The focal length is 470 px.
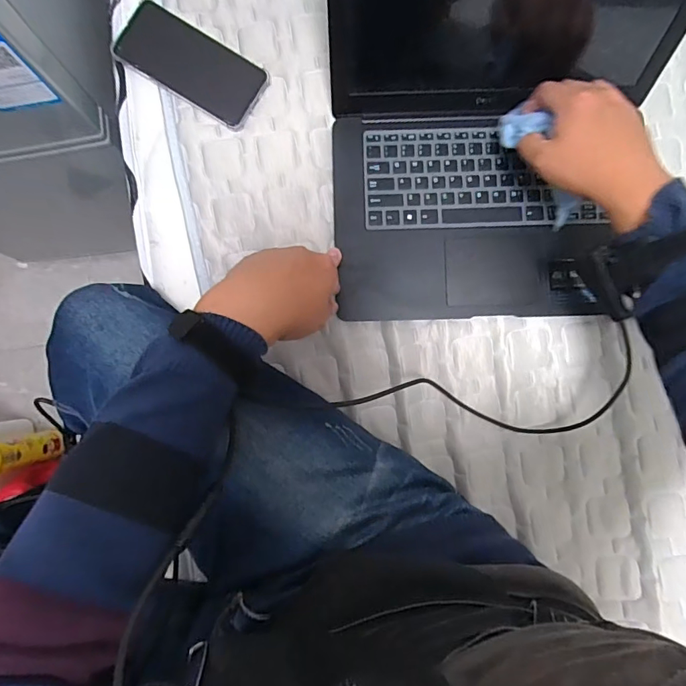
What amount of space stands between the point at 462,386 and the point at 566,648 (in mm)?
329

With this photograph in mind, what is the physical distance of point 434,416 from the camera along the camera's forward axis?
1.787 feet

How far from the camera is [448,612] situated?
0.337m

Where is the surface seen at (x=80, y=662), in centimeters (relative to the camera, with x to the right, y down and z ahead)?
(-14.6, 17.7, 26.2)

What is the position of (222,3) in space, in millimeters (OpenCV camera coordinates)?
(-140, -394, 541)

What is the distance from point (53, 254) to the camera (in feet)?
3.375

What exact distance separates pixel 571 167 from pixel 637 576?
443 millimetres

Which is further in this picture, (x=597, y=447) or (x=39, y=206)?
(x=39, y=206)

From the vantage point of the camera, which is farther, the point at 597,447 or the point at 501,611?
the point at 597,447

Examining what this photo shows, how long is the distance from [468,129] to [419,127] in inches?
2.17

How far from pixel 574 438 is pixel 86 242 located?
104.8 centimetres

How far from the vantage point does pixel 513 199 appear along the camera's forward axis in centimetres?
52.9

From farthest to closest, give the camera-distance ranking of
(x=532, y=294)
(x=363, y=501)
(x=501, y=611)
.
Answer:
(x=532, y=294) > (x=363, y=501) > (x=501, y=611)

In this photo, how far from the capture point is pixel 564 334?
535 millimetres

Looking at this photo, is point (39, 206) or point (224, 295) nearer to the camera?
point (224, 295)

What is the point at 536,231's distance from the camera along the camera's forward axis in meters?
0.525

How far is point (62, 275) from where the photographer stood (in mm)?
1001

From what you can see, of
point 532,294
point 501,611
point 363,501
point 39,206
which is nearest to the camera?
point 501,611

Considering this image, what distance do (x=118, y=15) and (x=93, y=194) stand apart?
0.541m

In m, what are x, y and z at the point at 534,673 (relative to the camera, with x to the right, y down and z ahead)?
(0.090, 0.155, 0.223)

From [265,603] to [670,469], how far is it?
44.2 cm

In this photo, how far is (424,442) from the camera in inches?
21.51

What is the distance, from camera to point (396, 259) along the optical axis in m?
0.525
